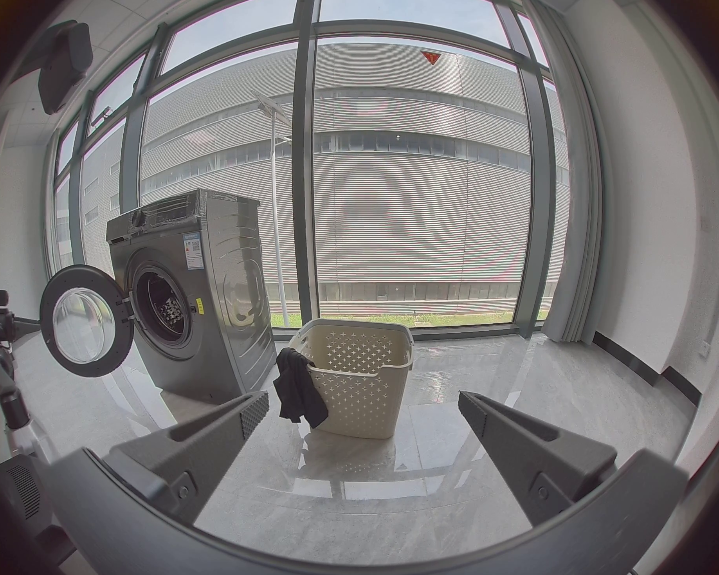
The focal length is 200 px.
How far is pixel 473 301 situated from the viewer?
1.256m

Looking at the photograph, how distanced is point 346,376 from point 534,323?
1.397 m

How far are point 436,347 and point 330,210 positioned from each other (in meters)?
1.017

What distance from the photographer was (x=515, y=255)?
1160 mm

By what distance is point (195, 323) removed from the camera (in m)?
0.578

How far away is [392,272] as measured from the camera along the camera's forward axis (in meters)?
1.179

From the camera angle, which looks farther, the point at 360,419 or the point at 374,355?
the point at 374,355

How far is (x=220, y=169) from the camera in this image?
0.979 meters

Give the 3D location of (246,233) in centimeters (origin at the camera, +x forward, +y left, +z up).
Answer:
(75.1, 45.9, 22.4)

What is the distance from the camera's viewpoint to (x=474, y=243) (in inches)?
44.57

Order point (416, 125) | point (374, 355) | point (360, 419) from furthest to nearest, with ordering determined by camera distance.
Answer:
point (416, 125)
point (374, 355)
point (360, 419)

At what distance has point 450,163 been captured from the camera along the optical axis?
98.6cm

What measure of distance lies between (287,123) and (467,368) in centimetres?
168.4

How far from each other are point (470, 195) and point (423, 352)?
969mm

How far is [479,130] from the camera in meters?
0.914

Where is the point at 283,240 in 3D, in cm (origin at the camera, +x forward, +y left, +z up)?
(109.6, 43.1, 26.5)

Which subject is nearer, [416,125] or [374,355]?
[374,355]

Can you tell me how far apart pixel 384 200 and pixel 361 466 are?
3.867ft

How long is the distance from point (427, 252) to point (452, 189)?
0.395 meters

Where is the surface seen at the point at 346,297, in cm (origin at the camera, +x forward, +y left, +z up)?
(122.6, 8.0, -5.9)

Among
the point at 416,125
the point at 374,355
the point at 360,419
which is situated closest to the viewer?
the point at 360,419

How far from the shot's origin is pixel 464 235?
3.655 ft

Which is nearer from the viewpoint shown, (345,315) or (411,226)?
(411,226)
